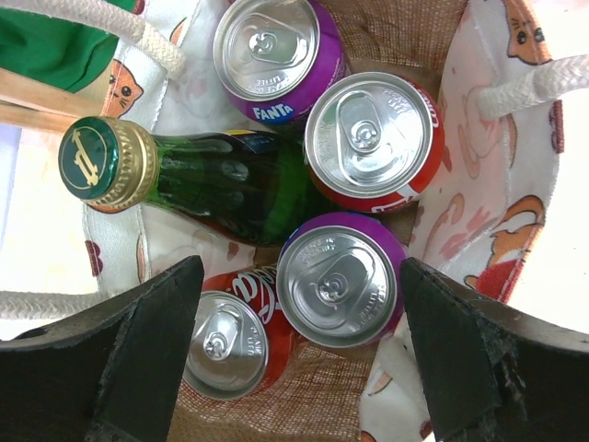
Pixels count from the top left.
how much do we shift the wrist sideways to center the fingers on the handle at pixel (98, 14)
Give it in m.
0.073 to the left

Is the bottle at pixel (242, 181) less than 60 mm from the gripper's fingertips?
Yep

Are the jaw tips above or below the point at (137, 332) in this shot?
Above

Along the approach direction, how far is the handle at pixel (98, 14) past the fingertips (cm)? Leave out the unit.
5.7

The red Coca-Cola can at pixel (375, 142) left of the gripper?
Nope

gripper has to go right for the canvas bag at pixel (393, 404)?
Yep

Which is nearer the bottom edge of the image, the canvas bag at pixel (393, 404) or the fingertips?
The canvas bag at pixel (393, 404)

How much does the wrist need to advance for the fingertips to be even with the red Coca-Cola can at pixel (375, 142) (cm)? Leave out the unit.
4.3

